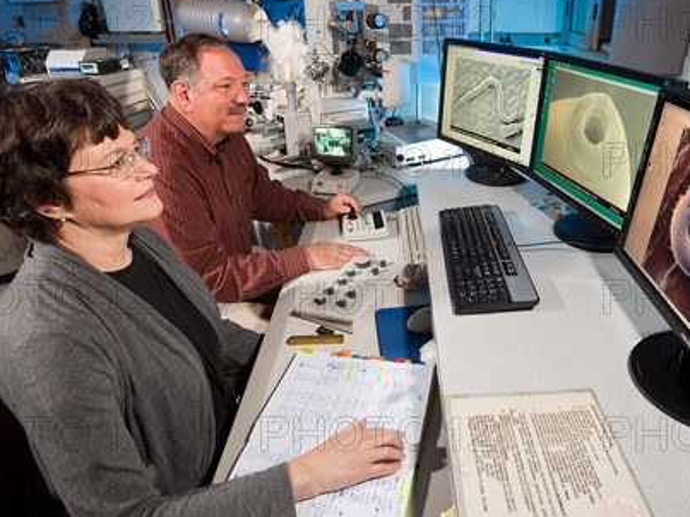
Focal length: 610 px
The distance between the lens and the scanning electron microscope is 1.98 metres.
